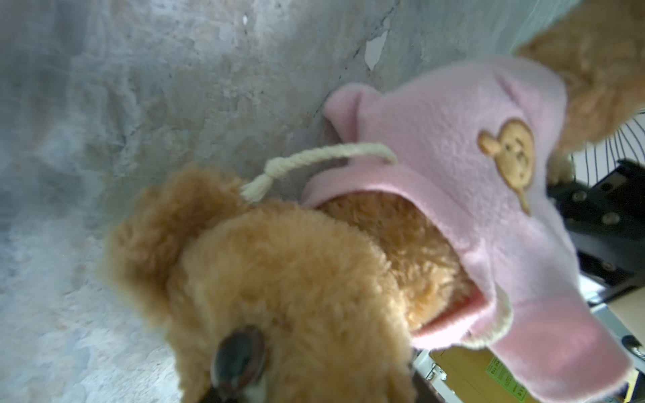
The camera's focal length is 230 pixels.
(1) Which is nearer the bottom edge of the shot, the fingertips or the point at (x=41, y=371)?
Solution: The point at (x=41, y=371).
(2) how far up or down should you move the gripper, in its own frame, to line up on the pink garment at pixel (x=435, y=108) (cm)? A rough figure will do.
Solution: Up by 8 cm.
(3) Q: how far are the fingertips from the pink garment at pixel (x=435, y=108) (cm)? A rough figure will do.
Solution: Around 10 cm.
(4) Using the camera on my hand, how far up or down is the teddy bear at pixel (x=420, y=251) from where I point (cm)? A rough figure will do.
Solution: Up by 3 cm.
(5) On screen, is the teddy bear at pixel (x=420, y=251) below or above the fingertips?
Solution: Above.
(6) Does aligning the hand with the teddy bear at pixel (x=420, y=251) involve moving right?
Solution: Yes.
